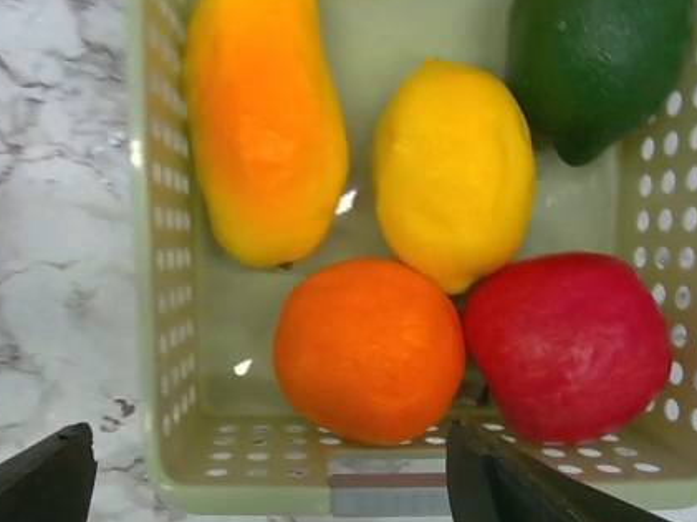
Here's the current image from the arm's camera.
Jaw opening for the red fruit located at 567,332? Reply in plain English.
Answer: I'd say 6.6 centimetres.
Quick one: is the orange located at 368,337 under 3 centimetres wide? Return a boolean.
Answer: False
Taking depth into account, what's the distance between the orange located at 368,337 and the basket located at 674,199? Reply in plain English.
Answer: I get 13.7 centimetres.
